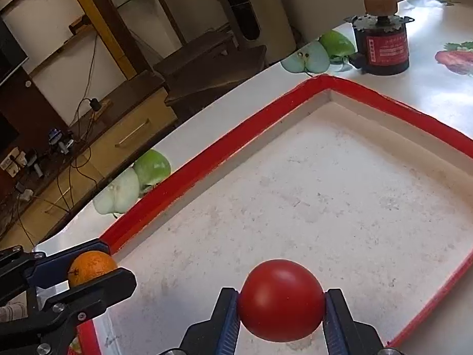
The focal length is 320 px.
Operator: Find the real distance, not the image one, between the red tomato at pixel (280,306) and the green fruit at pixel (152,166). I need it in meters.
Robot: 0.245 m
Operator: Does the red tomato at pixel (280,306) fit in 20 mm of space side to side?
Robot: No
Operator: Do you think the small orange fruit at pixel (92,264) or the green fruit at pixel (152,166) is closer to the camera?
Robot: The small orange fruit
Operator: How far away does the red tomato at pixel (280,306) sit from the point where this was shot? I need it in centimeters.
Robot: 10.4 cm
